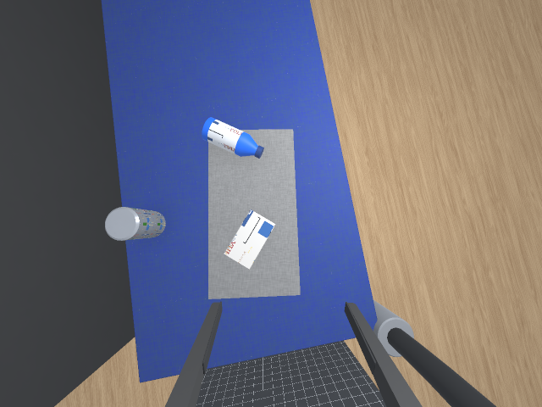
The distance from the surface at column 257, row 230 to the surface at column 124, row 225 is 28 cm.
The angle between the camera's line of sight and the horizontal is 83 degrees.
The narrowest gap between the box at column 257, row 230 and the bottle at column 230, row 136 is 14 cm.
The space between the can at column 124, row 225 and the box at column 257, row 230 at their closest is 19 cm.
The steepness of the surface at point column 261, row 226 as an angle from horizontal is 0 degrees.
